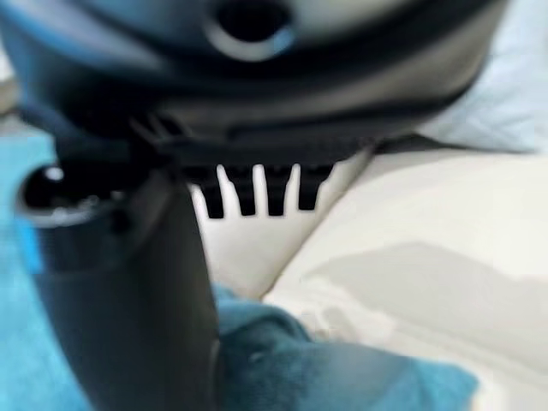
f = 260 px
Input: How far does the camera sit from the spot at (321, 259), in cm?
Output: 32.3 centimeters
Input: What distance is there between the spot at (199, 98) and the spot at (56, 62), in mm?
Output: 23 millimeters
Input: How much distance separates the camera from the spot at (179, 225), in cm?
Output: 6.3 centimeters
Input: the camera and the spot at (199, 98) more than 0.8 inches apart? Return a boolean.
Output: True
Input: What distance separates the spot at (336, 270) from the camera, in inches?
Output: 11.4 inches
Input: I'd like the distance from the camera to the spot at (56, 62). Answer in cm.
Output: 4.2 centimeters
